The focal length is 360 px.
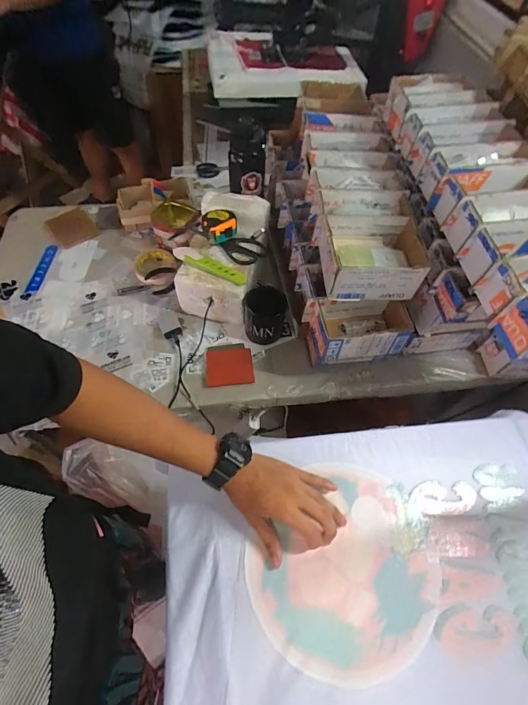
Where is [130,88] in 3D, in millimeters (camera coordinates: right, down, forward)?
(-732, -1453, 1969)

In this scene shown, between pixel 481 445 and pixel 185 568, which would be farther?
pixel 481 445

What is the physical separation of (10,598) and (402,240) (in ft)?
2.370

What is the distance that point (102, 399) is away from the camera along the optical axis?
14.67 inches

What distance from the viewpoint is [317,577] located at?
1.418 ft

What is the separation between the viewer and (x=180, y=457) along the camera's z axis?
0.412 m

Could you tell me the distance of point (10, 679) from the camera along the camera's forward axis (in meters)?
0.263

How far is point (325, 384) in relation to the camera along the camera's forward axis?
71.4 cm

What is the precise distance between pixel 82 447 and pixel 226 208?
594mm

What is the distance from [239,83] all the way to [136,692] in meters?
1.396

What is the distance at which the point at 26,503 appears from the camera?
32.8 centimetres

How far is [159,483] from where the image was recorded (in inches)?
33.28

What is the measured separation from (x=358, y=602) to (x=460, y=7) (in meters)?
1.494

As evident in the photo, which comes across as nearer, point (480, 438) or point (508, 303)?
point (508, 303)

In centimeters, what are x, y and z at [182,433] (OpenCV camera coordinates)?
(-9.3, 9.3, 40.9)

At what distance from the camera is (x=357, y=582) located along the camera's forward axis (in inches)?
16.96

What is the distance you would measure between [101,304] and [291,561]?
647 mm

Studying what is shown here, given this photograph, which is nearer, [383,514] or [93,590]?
[383,514]

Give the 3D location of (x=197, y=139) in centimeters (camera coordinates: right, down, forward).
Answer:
(-24.5, -78.2, 131.5)

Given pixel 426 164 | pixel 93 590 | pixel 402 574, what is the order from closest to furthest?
pixel 402 574
pixel 93 590
pixel 426 164

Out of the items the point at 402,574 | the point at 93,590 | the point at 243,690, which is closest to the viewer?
the point at 243,690

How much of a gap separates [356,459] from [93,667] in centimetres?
45.3

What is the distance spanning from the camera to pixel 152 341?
75.3cm
